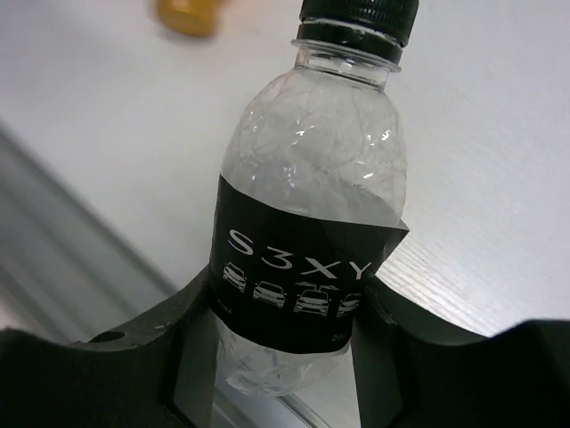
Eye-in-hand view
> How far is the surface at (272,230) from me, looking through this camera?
About 9.7 cm.
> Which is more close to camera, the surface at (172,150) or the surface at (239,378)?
The surface at (239,378) is nearer.
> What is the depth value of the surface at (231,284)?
The camera is 11.0 cm from the surface at (231,284).
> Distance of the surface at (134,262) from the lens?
Close to 22.2 cm.
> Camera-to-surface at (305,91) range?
Somewhere near 10.0 cm.
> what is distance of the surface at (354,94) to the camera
Somewhere near 9.9 cm.
